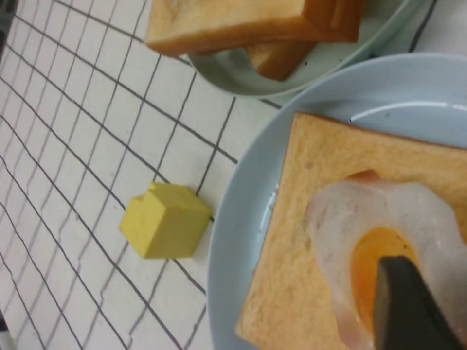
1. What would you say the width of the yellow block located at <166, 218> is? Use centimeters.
4.8
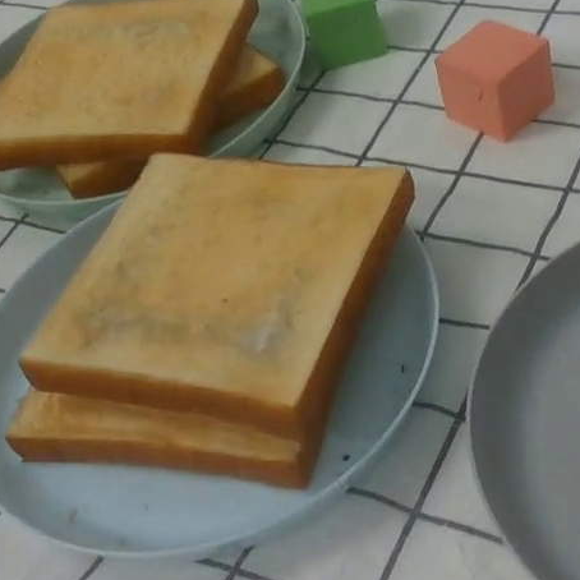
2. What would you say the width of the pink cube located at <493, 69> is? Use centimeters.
5.4
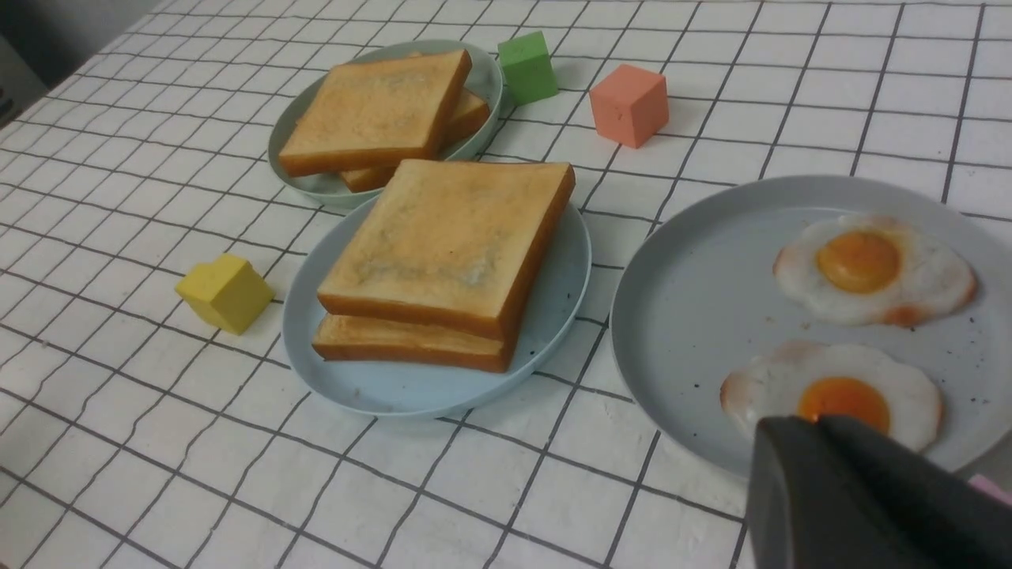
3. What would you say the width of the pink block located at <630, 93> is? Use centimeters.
5.4
